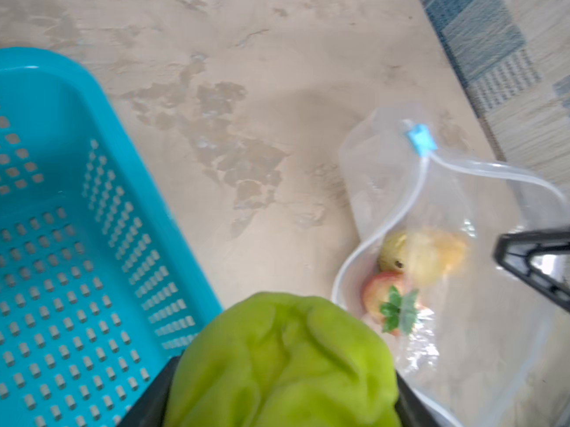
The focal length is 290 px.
So how far away from us is the spot at <186, 83> in this picture?
A: 52.2 centimetres
B: 31.4 centimetres
C: 143.8 centimetres
D: 86.6 centimetres

B: 31.4 centimetres

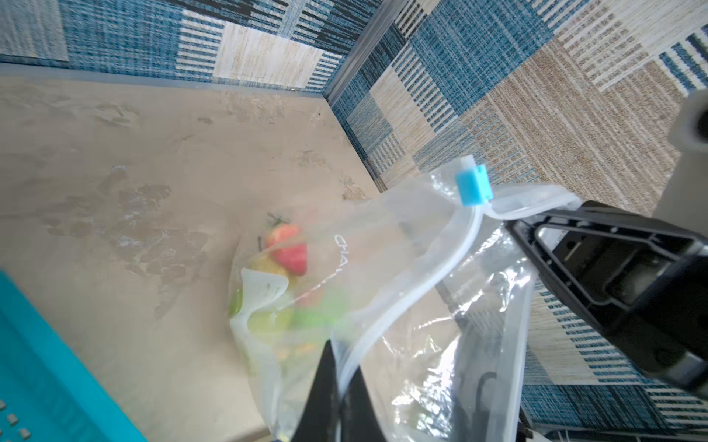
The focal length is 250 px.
So how far away from us is the spot at <58, 16> in this picture?
A: 16.9 centimetres
B: 115.9 centimetres
C: 61.0 centimetres
D: 32.2 centimetres

D: 32.2 centimetres

